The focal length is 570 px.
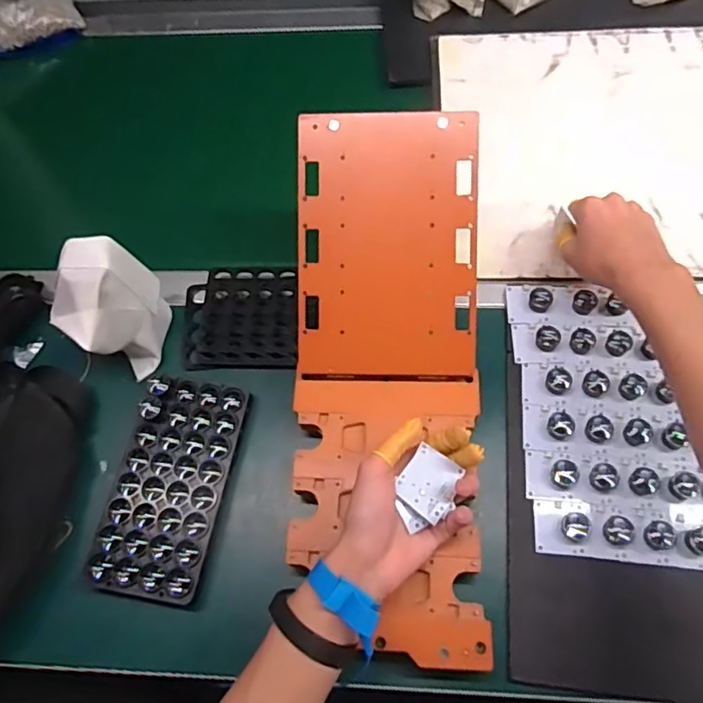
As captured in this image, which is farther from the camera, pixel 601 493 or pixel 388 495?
pixel 601 493

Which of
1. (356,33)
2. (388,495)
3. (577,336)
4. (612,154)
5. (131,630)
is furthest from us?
(356,33)

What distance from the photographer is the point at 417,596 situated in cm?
45.0

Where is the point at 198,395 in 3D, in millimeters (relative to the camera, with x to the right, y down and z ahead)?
(-148, 43, 549)

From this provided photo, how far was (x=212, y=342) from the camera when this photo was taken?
578 mm

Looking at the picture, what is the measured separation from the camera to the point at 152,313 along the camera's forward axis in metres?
0.56

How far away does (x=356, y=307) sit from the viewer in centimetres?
51.3

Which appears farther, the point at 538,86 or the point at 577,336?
the point at 538,86

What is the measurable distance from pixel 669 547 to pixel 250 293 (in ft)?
1.49

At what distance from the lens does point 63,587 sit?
19.53 inches

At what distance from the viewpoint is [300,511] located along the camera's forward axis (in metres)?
0.52

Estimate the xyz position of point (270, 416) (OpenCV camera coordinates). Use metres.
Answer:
(-0.079, 0.063, 0.555)

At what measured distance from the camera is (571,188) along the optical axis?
0.64 metres

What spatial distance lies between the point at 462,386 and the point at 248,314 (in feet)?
0.76

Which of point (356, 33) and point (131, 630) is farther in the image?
point (356, 33)

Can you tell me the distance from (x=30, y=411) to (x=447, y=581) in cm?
41.2

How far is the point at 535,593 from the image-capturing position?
0.47 meters

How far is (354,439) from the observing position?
50.8cm

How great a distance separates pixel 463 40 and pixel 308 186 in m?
0.39

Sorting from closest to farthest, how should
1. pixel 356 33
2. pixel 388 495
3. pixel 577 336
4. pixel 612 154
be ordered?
pixel 388 495
pixel 577 336
pixel 612 154
pixel 356 33

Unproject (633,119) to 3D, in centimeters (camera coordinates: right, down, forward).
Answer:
(33.6, -27.6, 67.1)

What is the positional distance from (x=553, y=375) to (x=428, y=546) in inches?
7.98

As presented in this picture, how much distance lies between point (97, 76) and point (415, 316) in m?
0.67
